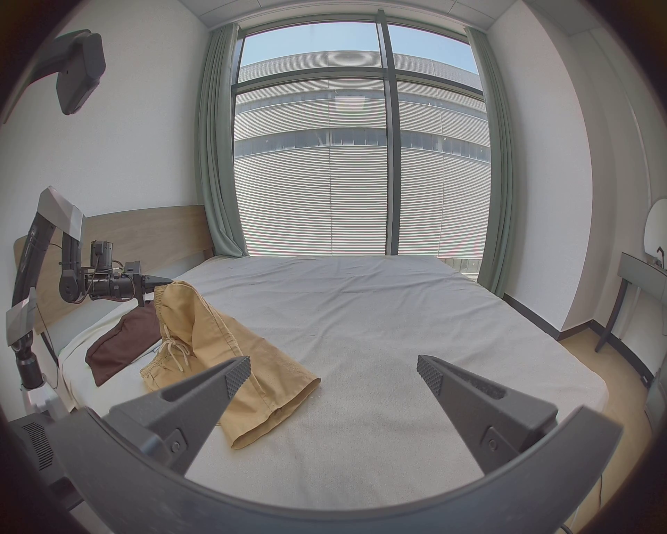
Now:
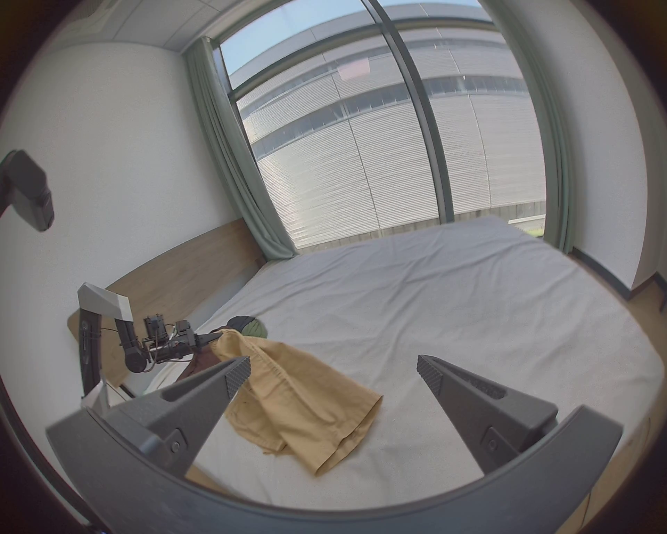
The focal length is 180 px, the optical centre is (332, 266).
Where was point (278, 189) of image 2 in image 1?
[246, 189]
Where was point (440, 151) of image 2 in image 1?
[398, 192]
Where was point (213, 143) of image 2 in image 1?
[201, 125]
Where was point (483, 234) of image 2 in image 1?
[419, 267]
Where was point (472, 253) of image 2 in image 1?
[405, 279]
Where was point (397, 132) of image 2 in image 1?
[366, 168]
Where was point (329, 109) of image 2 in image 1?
[316, 133]
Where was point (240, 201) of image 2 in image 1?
[207, 189]
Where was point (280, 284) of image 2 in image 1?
[224, 276]
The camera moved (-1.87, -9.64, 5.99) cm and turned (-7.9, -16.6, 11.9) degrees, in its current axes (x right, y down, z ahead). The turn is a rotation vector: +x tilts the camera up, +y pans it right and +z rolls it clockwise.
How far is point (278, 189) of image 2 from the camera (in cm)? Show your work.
Match in image 1: (246, 189)
Lens distortion: too large to triangulate
Depth ≈ 142.3 cm
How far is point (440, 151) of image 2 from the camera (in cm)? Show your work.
Match in image 1: (398, 192)
Lens distortion: too large to triangulate
Depth ≈ 96.9 cm
